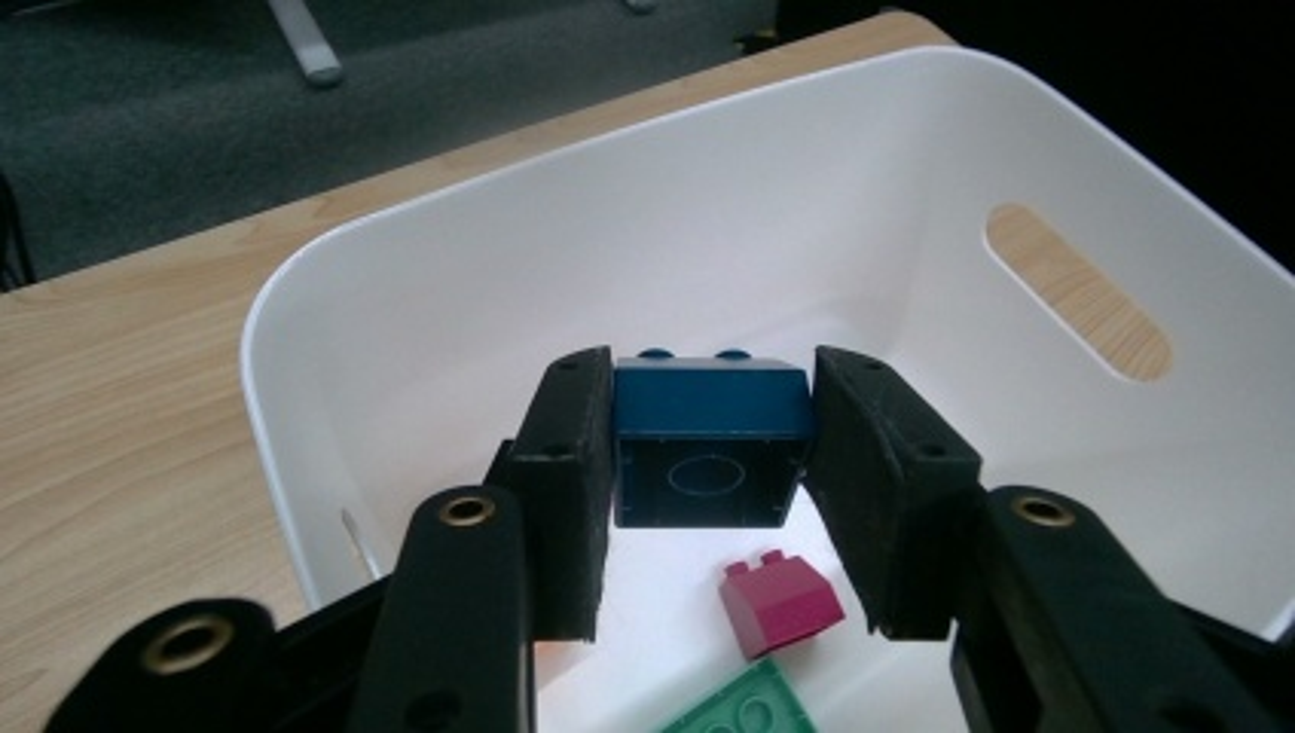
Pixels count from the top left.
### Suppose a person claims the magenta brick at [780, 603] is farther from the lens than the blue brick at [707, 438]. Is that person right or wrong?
right

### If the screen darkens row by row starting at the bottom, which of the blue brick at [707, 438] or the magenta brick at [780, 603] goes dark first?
the magenta brick

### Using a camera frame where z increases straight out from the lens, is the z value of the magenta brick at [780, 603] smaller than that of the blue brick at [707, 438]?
no

